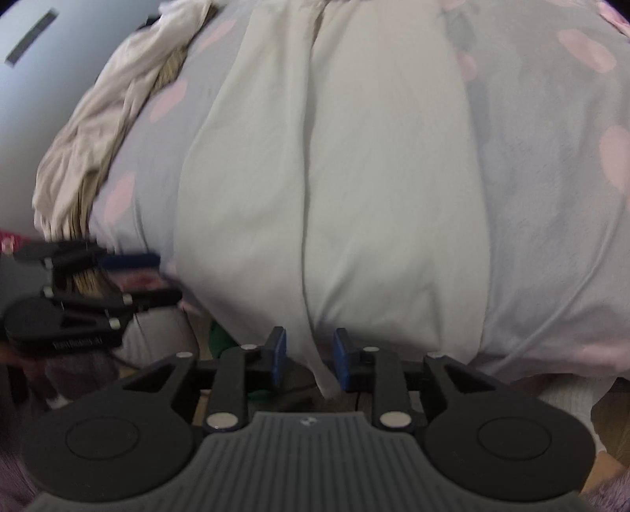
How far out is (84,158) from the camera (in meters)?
0.34

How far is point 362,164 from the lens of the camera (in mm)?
169

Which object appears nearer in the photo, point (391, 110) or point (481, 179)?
point (481, 179)

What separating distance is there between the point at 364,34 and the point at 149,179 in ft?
0.84

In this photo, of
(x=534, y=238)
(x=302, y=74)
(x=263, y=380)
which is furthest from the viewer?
(x=302, y=74)

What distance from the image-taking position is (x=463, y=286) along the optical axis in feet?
0.42

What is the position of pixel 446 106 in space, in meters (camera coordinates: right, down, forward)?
(0.086, -0.101, 0.154)

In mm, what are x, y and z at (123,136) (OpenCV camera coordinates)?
(-274, -188, 339)

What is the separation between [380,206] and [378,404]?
0.12 metres

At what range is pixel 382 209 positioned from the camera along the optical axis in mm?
156

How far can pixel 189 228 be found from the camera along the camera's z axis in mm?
210

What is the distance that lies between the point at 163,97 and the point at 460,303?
42.3cm

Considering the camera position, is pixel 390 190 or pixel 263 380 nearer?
pixel 263 380

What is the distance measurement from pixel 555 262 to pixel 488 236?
0.04m

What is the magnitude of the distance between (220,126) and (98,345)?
0.621 ft

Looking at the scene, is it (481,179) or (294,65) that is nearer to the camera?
(481,179)

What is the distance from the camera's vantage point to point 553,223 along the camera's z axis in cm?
11.4

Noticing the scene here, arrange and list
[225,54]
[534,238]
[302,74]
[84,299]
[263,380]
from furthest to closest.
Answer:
[225,54] → [302,74] → [84,299] → [534,238] → [263,380]

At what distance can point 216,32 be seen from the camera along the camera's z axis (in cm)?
34.1

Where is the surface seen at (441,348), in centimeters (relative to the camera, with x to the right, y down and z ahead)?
(6.6, 4.2, 13.5)

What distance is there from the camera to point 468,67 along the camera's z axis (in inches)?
6.26

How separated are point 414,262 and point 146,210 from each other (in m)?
0.25

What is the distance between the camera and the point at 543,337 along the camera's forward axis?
113 mm
